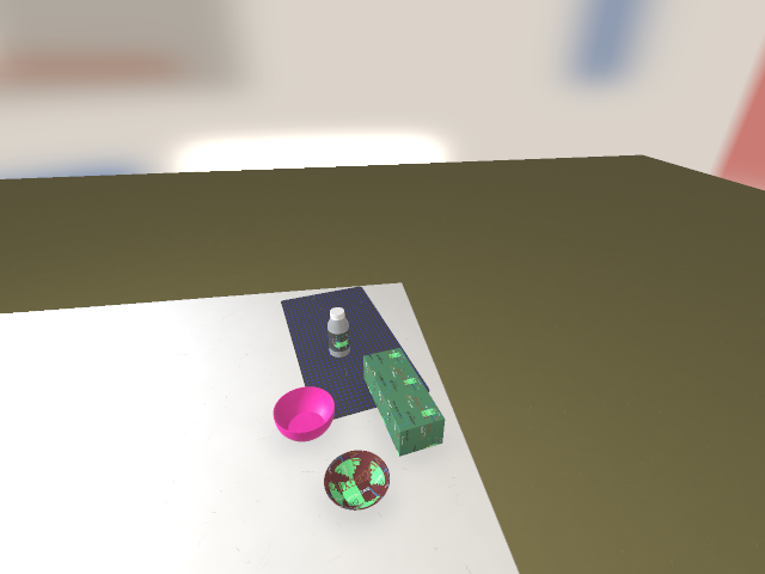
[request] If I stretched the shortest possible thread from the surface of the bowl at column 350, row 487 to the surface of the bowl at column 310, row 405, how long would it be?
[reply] ~5.5 cm
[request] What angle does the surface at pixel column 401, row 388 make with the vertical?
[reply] ~90 deg
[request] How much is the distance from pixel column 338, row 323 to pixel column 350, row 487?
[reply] ~32.2 cm
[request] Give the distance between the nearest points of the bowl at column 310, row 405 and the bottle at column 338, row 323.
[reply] ~13.9 cm
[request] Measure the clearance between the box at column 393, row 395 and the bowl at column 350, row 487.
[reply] ~3.9 cm
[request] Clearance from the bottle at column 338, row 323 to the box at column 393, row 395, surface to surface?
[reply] ~8.3 cm
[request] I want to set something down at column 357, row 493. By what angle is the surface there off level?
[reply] ~0 deg
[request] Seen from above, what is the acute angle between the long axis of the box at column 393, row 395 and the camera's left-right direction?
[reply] ~71 deg
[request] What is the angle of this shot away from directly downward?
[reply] ~60 deg
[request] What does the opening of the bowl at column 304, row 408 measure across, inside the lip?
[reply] ~10.0 cm
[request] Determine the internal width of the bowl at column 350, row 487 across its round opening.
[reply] ~9.2 cm
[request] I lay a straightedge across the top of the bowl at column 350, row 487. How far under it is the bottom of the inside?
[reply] ~2.9 cm
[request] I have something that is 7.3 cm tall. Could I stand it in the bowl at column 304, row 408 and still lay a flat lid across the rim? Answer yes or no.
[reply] no
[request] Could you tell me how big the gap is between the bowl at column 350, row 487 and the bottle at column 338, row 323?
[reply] ~26.4 cm
